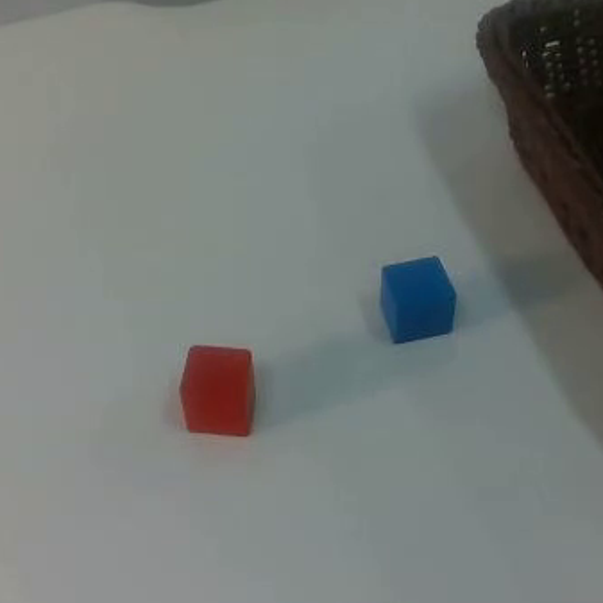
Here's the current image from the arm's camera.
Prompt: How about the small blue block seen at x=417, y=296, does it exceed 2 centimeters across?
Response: Yes

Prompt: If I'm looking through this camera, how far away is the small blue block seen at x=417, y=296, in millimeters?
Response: 517 millimeters or so.

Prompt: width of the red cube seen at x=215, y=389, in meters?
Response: Around 0.031 meters across.

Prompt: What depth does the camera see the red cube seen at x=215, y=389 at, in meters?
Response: Maybe 0.479 meters.

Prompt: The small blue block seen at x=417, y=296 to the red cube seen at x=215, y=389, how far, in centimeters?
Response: They're about 10.8 centimeters apart.

